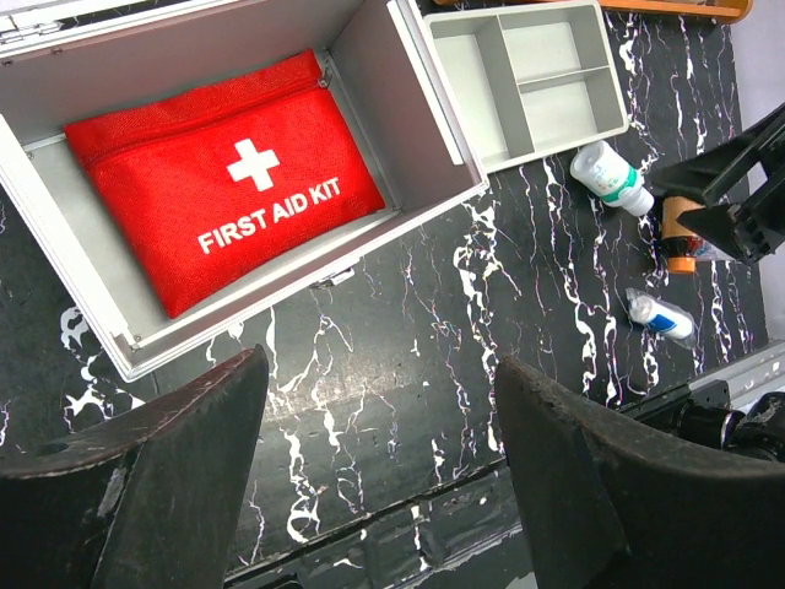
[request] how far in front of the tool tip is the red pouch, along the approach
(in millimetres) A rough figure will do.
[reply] 194 mm
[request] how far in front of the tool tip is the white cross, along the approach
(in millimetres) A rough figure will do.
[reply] 204 mm
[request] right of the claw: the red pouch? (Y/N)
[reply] N
